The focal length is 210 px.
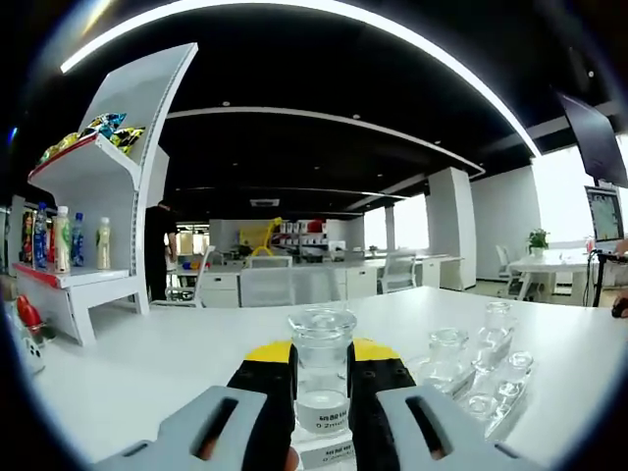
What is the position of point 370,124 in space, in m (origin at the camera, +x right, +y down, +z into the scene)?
(0.703, -1.617, 2.545)

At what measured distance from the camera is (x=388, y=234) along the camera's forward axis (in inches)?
200.51

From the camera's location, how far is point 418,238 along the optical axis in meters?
4.630

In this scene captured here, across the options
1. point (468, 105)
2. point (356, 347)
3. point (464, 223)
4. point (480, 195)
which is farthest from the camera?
point (480, 195)

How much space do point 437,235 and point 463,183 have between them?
1306 millimetres

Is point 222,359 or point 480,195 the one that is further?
point 480,195

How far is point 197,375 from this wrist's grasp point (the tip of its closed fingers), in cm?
33.9

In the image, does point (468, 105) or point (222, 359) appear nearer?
point (222, 359)

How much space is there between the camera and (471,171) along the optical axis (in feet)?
11.692

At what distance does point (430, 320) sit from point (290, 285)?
60.3 centimetres

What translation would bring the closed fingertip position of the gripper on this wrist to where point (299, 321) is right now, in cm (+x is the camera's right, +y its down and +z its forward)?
(-0.8, -0.7, -2.0)

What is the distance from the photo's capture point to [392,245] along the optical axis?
489.7 centimetres

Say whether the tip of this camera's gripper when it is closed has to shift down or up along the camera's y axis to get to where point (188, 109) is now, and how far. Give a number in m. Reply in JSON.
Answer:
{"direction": "up", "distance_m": 1.749}

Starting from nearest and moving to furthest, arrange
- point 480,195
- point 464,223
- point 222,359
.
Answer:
point 222,359 → point 464,223 → point 480,195

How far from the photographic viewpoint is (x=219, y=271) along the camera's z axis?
84.52 inches

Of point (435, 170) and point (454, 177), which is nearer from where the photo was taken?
point (454, 177)

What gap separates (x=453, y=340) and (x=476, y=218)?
5.368 metres

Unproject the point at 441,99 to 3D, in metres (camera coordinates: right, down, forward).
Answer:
(1.584, -1.833, 1.924)

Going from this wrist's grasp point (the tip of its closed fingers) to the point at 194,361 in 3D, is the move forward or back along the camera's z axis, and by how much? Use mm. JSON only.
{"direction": "forward", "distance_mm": 197}

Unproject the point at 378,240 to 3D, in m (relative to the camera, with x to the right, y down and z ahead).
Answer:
(1.452, 0.043, 5.086)

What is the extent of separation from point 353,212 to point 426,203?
6.108 feet

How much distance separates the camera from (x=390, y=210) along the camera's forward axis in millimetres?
5071

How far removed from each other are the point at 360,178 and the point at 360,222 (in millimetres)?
1102

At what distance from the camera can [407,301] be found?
0.793m

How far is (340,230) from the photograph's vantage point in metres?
4.885

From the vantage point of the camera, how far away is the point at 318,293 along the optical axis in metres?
0.937

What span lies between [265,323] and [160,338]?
13.31 inches
